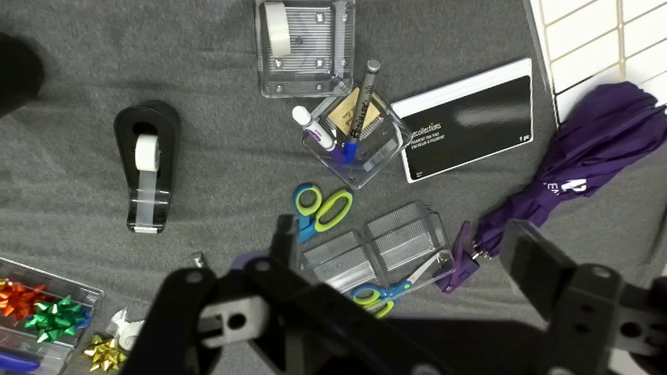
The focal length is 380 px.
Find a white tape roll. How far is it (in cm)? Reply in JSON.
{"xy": [147, 150], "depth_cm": 43.4}
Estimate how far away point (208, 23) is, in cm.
43.2
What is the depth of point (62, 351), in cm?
57.9
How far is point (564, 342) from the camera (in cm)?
7.7
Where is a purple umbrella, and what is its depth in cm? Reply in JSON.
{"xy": [612, 132], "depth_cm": 52.7}
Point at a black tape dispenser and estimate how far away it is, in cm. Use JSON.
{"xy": [147, 125], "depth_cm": 45.2}
